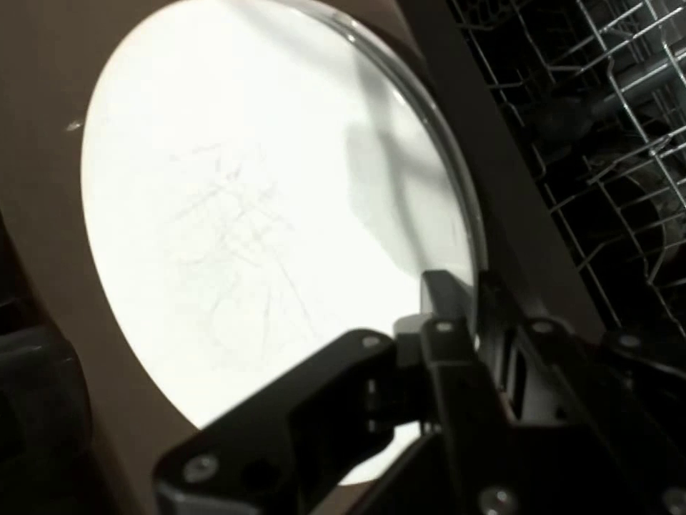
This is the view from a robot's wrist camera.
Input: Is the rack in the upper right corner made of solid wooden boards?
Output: No, the rack in the upper right corner is made of metal wire.
Input: Which is the closer of the two, the uppermost plate at pixel [234, 237] or pixel [571, 325]? Answer in a sentence.
Output: Pixel [571, 325] is nearer the lens.
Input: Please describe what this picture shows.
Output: The picture shows a black gripper at the edge of a white, scratched plate on a brown surface, with a metal wire dishwasher rack in the upper right.
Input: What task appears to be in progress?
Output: The gripper appears to be handling a plate beside a dishwasher, probably to load or unload it.
